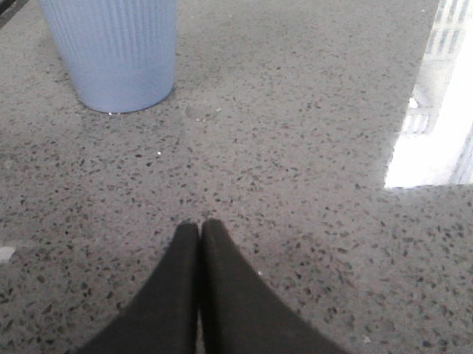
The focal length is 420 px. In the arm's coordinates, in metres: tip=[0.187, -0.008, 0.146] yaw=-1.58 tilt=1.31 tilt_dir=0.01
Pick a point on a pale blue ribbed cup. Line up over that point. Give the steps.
Pale blue ribbed cup: pixel (108, 20)
Going straight down, the gripper lands at: (211, 314)
Error right in the image ~ -0.039 m
Error up in the image ~ 0.113 m
Image right, in the arm's axes = (cos(yaw), sin(yaw)) = (cos(-1.58), sin(-1.58)) = (-0.009, -1.000)
Image up, in the arm's axes = (-sin(yaw), cos(yaw)) = (1.000, -0.009)
Move = error right * image right + error up * image up = -0.039 * (-0.009, -1.000) + 0.113 * (1.000, -0.009) = (0.113, 0.038) m
Goal = tip + move = (0.187, -0.008) + (0.113, 0.038) = (0.300, 0.030) m
Distance to move = sqrt(0.113**2 + 0.038**2) = 0.119 m
Already lined up (within 0.02 m)? 0.119 >= 0.02, so no
